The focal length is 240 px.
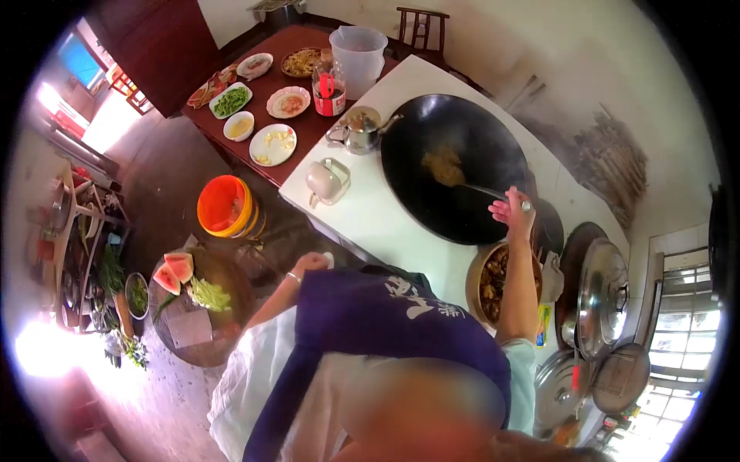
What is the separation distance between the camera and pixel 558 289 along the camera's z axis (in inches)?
25.48

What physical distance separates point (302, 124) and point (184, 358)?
2.992 ft

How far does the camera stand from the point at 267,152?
0.737 meters

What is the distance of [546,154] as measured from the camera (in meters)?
0.765

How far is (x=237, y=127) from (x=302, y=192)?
0.415 metres

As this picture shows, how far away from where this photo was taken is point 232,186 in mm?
1067

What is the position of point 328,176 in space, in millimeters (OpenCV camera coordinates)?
(-87, -155, 520)

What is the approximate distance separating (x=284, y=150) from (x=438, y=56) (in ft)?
5.440

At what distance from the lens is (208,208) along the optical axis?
101.1 centimetres

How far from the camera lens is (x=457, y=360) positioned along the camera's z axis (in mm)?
211

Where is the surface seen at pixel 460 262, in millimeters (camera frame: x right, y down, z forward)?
(266, 50, 636)

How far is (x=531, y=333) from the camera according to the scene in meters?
0.340

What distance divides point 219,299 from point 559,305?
113.3cm

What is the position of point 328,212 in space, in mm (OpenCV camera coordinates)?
(-103, -88, 642)

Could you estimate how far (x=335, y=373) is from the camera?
194mm

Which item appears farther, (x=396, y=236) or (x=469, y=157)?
(x=469, y=157)

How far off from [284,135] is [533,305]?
2.870 ft

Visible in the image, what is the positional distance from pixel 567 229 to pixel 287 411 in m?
1.098

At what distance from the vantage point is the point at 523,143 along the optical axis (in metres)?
0.747
